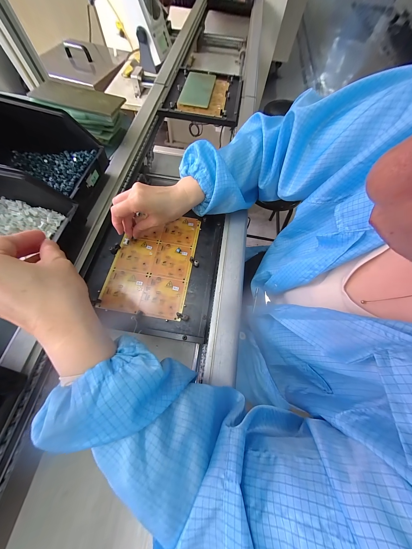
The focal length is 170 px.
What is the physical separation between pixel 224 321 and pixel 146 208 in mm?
218

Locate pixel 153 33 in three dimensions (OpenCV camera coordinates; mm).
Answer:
(-215, -993, 720)

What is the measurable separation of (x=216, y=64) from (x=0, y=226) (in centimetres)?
131.8

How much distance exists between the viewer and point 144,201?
268 millimetres

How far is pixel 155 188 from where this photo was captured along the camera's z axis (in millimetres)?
281

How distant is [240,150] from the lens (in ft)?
0.96

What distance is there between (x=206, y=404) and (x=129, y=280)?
223 mm

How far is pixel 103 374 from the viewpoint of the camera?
0.439 feet

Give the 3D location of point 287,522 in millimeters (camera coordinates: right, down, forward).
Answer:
(56, 171, 120)

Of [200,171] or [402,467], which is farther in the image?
[200,171]

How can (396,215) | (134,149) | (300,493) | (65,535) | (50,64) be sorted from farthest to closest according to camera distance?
(50,64) > (134,149) > (65,535) > (300,493) > (396,215)

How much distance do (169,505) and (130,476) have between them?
1.46 inches

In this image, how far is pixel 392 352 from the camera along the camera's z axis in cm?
13.0

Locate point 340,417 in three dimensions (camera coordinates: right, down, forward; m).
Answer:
(0.113, 0.120, 0.147)

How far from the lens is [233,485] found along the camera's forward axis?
13.3 cm

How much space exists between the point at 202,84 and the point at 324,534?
0.90 metres

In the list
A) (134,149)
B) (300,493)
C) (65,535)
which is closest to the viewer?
(300,493)

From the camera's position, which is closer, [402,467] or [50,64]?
[402,467]

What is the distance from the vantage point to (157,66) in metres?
0.80

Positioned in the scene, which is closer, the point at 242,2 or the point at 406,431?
the point at 406,431

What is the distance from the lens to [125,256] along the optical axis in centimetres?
32.9

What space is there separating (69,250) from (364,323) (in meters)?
0.43

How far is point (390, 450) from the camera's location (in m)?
0.11
